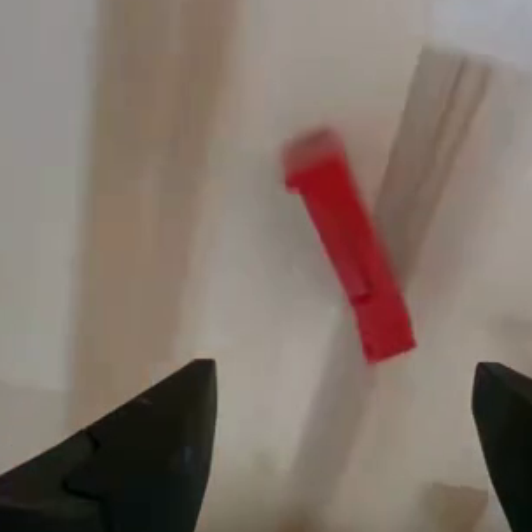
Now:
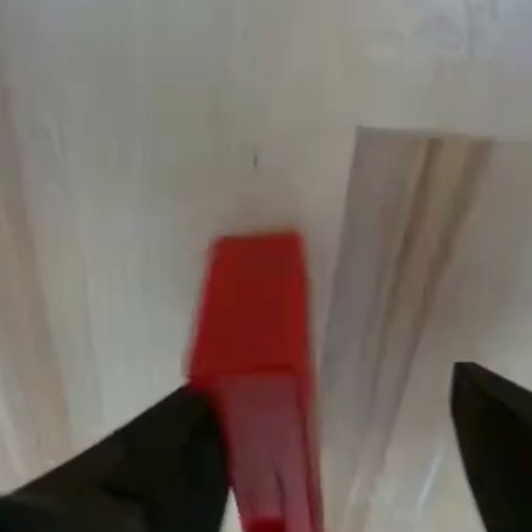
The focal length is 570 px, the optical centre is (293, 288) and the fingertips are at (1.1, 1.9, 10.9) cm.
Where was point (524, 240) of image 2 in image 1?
[505, 141]
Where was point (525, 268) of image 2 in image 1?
[505, 163]
